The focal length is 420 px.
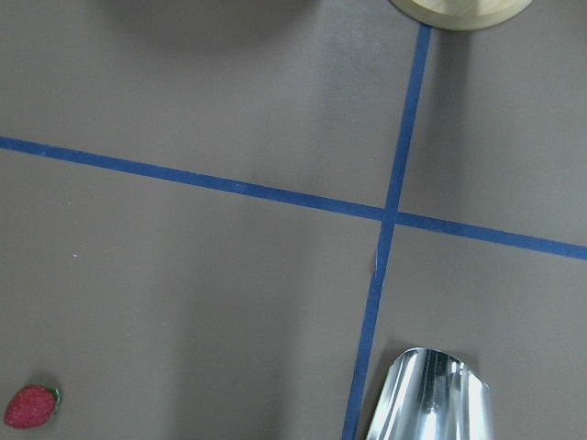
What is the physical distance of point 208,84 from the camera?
0.35 m

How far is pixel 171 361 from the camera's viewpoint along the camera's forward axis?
1.107ft

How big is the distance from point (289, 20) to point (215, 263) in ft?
0.69

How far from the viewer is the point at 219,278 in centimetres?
34.1

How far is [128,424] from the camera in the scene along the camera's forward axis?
1.101 feet

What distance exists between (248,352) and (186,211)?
4.87 inches

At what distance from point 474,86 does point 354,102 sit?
3.84 inches

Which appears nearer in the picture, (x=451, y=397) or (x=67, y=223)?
(x=451, y=397)

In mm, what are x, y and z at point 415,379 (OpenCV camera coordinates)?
(91, 121, 319)

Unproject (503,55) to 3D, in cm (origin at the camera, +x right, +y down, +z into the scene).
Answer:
(17.1, -13.2, 34.3)

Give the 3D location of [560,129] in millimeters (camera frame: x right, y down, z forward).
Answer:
(213, -71, 337)

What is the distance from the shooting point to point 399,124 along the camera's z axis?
34.2cm

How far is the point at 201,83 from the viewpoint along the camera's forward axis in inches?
13.85

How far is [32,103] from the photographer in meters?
0.36

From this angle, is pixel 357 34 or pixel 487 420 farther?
pixel 357 34

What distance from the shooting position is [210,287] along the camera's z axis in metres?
0.34

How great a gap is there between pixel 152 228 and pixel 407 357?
0.23 m

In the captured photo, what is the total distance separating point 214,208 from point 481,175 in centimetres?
21.6

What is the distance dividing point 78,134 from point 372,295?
0.28m

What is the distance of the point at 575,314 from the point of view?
32.7 centimetres
